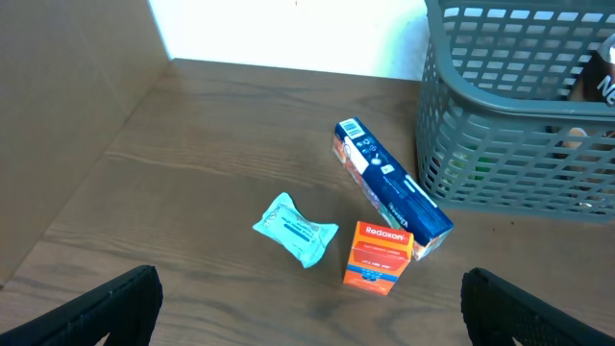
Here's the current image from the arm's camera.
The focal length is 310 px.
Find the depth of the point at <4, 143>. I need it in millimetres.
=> ~460 mm
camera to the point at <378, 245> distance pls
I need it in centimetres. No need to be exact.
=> ~36 cm
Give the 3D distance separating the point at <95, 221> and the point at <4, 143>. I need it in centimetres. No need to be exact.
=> ~18 cm
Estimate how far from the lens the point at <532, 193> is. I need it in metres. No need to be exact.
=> ~0.47 m
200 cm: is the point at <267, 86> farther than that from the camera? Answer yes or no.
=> no
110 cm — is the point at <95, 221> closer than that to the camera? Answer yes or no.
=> yes
